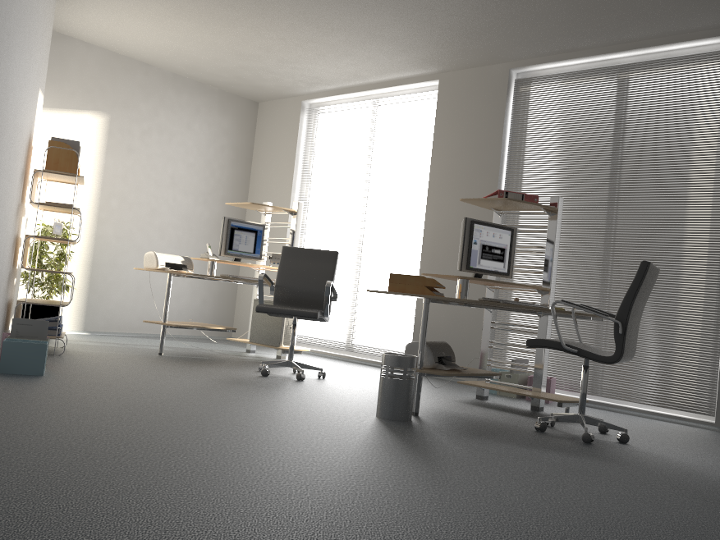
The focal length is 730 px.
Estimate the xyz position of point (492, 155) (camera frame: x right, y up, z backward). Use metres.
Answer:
(1.23, 1.06, -6.74)

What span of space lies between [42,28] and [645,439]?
510 cm

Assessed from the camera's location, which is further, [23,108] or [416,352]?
[23,108]

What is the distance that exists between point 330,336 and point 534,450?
4626 mm

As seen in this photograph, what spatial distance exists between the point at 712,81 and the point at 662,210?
104cm

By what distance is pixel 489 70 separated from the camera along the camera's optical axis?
6862 mm

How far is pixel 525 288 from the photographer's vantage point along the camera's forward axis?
17.6 ft

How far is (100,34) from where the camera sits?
716 cm

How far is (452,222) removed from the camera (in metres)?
6.97

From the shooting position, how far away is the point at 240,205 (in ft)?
23.5

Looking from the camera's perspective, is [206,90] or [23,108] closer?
[23,108]

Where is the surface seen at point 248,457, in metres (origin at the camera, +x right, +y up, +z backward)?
(-0.44, -0.74, -2.86)

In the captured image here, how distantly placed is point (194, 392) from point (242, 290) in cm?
464

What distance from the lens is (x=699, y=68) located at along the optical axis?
5648 millimetres

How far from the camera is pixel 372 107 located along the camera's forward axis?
317 inches

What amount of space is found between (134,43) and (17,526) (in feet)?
20.9

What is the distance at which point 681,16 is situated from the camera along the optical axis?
5.38 metres

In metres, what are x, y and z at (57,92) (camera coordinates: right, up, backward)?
(-3.03, 1.78, -7.24)

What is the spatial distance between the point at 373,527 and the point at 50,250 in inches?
240

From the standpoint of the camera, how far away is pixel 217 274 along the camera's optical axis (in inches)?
347

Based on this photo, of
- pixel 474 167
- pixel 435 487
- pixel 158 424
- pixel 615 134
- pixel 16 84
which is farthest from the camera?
pixel 474 167

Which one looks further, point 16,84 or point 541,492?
point 16,84

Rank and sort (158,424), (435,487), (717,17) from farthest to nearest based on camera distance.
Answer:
1. (717,17)
2. (158,424)
3. (435,487)
